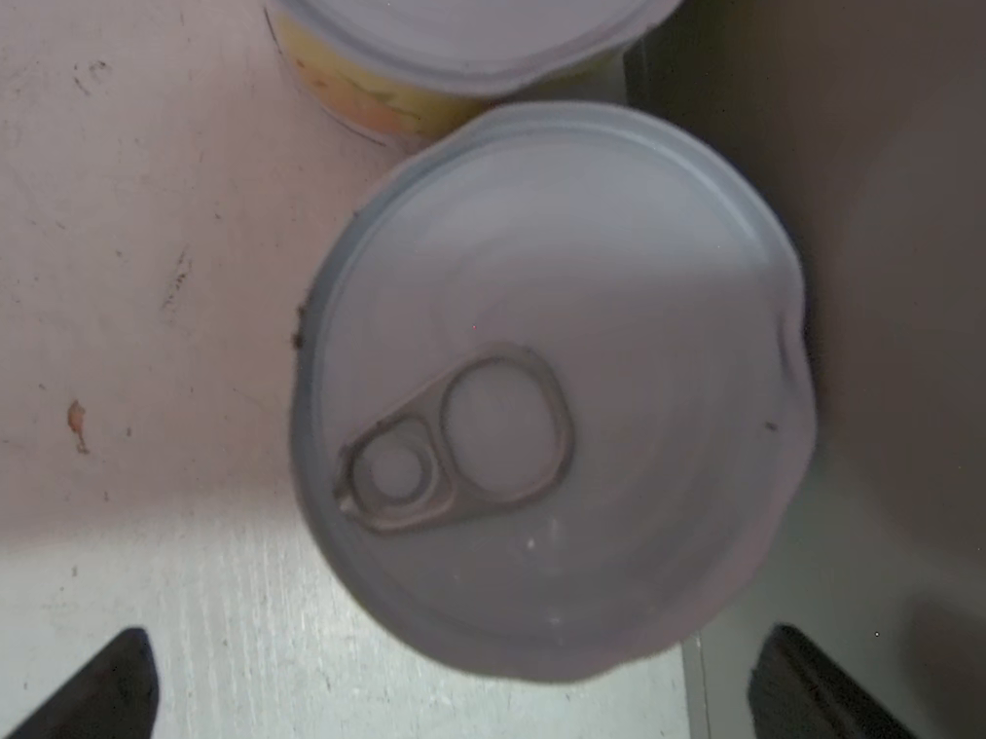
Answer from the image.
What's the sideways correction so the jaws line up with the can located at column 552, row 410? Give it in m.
I'd say 0.015m to the right.
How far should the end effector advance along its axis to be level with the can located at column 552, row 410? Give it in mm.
The can located at column 552, row 410: 12mm.
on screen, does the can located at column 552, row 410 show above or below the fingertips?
The can located at column 552, row 410 appears above the fingertips in the picture.
